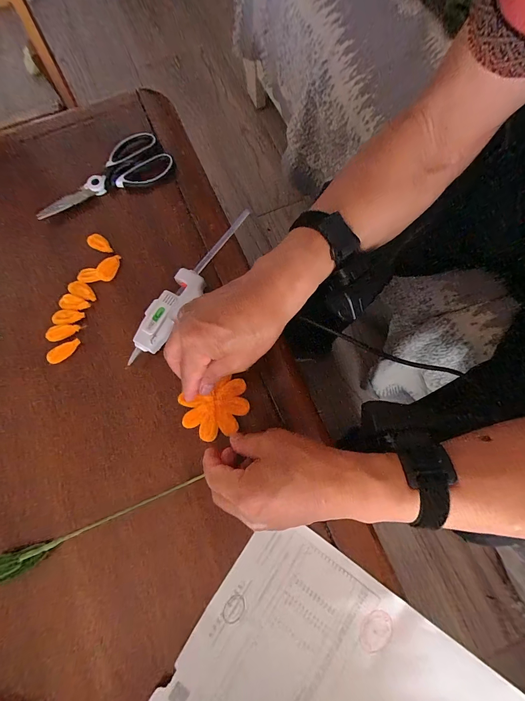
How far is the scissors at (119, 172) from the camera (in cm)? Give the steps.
Edge pixels: (36, 218), (162, 148)
True size parallel to the image plane ≈ 20.4 cm
Size in the image = √((162 − 36)² + (218 − 148)²) = 144 px
Focal length ≈ 300 px
Distance = focal length × true size ÷ size in the image = 300 × 20.4 ÷ 144 = 42.5 cm
